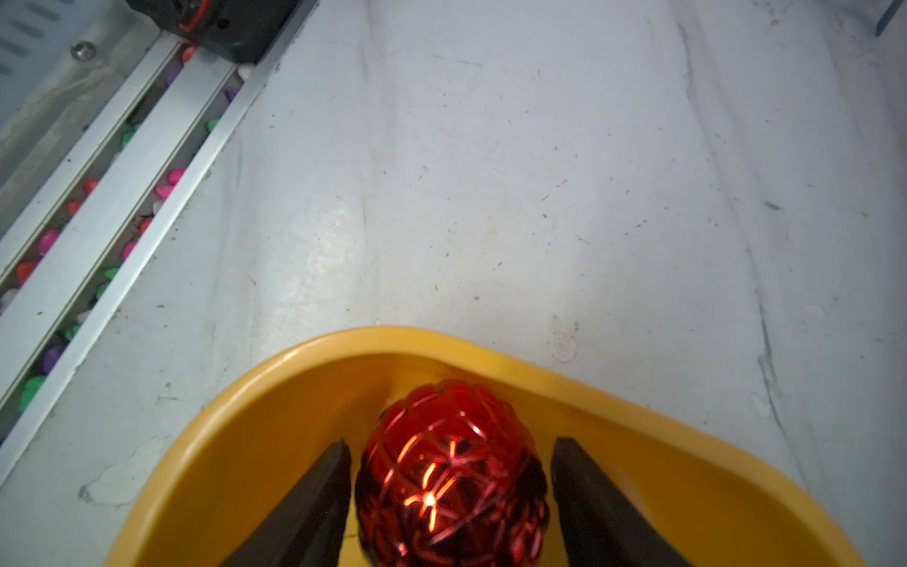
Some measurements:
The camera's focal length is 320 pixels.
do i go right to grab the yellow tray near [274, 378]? Nope.
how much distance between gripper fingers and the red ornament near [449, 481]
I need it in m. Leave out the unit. 0.023
